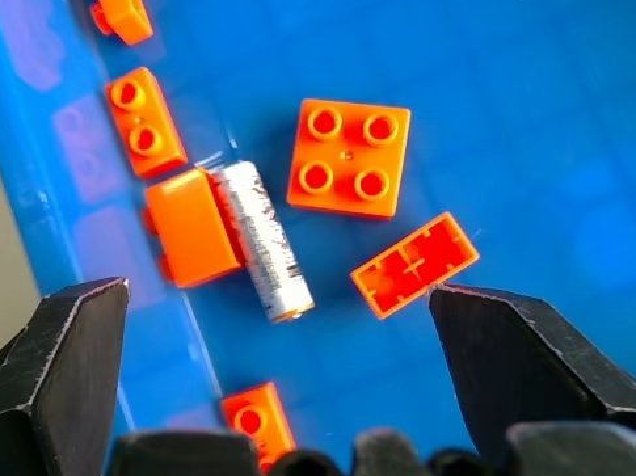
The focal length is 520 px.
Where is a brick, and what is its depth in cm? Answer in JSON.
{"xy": [192, 227], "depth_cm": 15.1}
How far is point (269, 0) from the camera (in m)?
0.16
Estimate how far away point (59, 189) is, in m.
0.12
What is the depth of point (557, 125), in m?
0.15
